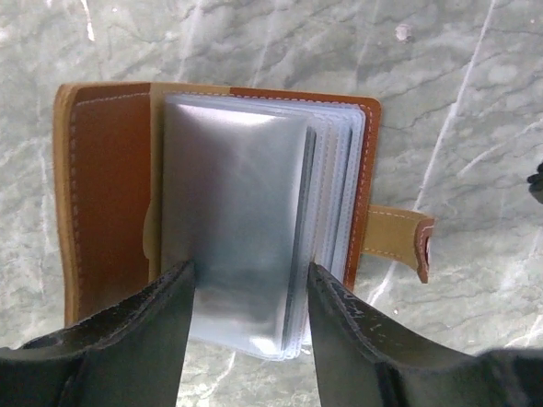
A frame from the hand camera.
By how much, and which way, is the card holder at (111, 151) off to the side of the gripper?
4.2 centimetres left or so.
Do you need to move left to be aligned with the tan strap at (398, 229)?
No
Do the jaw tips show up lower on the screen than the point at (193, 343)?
No.
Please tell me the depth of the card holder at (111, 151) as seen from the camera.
12.3 centimetres, roughly.
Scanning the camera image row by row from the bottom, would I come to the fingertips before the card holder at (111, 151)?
Yes.
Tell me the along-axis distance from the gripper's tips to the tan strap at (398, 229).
I'd say 1.9 centimetres.
